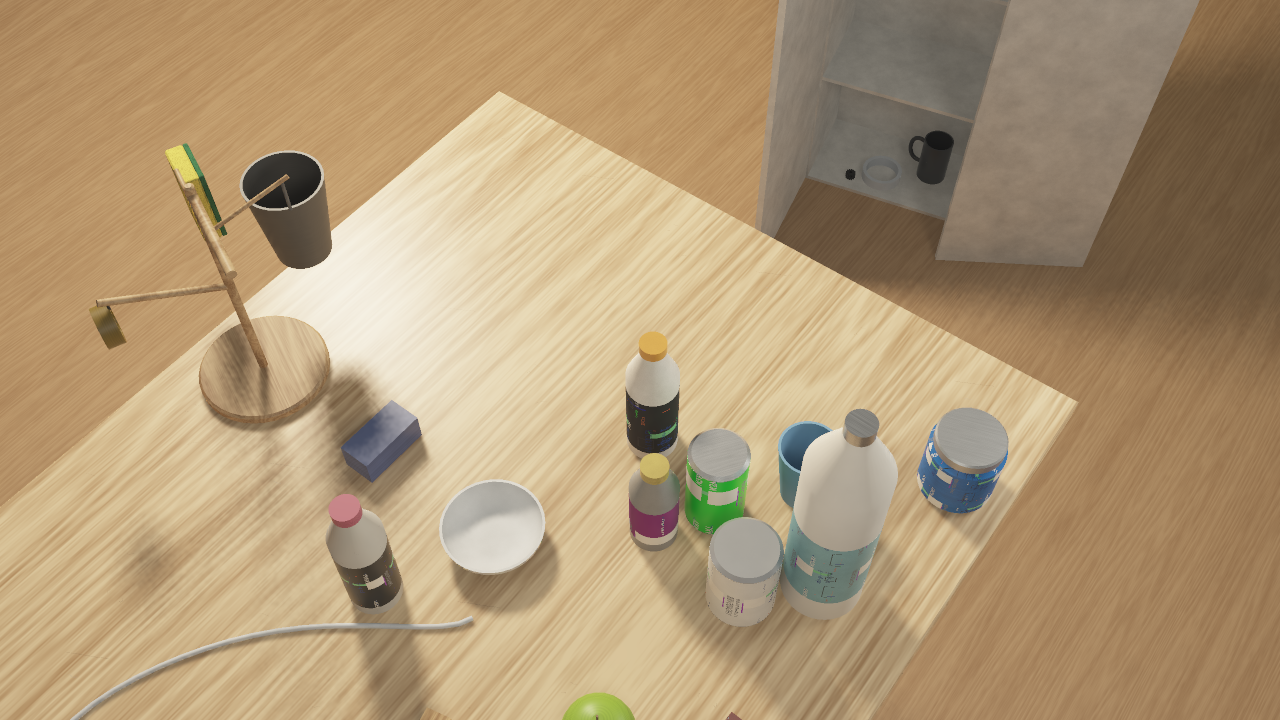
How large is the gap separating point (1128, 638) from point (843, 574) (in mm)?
1316

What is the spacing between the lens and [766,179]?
2.57 meters

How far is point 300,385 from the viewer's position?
1.47m

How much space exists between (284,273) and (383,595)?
1.650 feet

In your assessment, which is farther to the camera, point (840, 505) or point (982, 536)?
point (982, 536)

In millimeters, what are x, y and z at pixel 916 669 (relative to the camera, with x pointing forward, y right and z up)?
(2261, 503, -563)

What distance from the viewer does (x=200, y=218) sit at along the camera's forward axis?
4.023 feet

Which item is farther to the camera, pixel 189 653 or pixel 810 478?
pixel 189 653

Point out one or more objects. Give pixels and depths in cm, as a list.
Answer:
- can [743, 571]: 122.1 cm

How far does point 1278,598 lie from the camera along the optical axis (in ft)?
7.68

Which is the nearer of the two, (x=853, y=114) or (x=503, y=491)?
(x=503, y=491)

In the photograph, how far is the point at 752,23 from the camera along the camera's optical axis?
3.33 meters

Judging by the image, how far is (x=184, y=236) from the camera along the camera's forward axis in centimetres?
288.4

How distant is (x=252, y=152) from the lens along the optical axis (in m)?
3.05

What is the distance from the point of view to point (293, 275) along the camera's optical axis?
1.59 metres

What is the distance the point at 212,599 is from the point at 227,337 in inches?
13.50

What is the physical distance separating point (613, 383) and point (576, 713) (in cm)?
43.4

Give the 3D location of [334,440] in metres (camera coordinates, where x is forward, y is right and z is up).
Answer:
(1.442, -0.354, -0.093)
